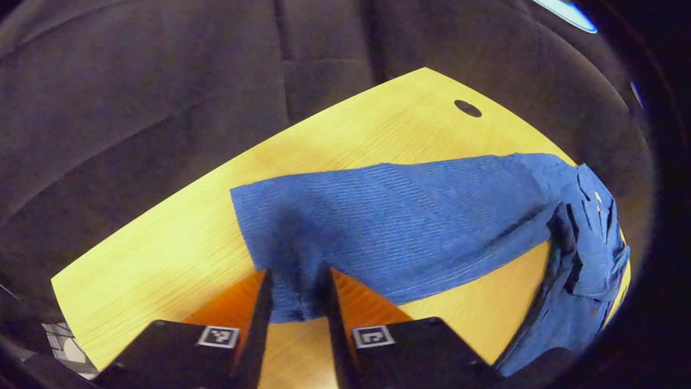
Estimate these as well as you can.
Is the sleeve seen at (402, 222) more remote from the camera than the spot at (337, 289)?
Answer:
Yes
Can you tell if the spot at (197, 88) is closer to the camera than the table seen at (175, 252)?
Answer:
No
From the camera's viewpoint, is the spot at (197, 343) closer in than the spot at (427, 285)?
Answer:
Yes
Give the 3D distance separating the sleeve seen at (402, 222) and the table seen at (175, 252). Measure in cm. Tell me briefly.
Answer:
Best guess: 18.3 cm.
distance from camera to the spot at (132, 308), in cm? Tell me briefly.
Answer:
Estimated at 10.7 cm.
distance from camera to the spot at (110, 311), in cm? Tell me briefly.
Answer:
The spot at (110, 311) sits about 9.7 cm away.
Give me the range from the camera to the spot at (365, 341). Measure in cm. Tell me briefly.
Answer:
6.8 cm, roughly.
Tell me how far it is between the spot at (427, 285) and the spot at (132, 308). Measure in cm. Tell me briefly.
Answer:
22.4 cm or so.
